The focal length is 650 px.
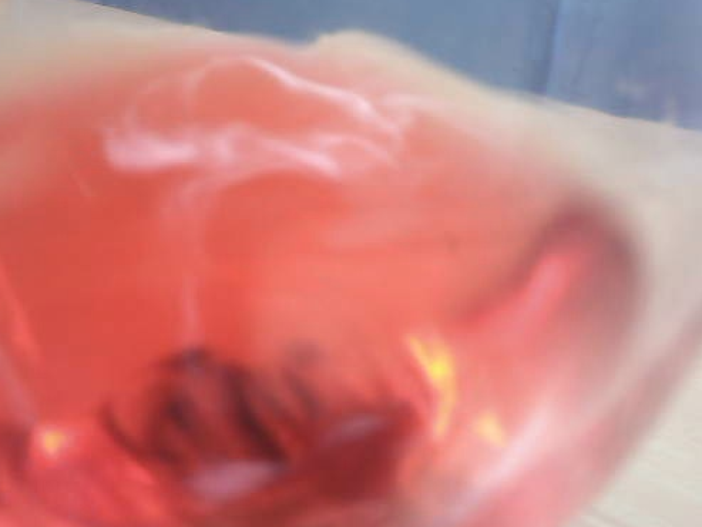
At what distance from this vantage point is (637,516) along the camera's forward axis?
0.217 m

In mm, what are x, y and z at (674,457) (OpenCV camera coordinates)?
(118, 71, 239)

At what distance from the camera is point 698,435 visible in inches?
9.80

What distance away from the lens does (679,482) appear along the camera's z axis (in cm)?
23.0

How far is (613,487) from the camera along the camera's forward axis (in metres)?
0.227

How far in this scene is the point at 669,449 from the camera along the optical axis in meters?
0.243

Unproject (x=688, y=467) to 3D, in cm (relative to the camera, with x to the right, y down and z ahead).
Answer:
(12.1, 7.3, 23.6)

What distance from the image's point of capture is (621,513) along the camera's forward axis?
217mm

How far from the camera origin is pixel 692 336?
0.985ft

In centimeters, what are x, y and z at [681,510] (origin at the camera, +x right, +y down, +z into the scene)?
(11.1, 8.3, 22.0)

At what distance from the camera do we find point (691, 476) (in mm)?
232

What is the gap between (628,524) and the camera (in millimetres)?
214
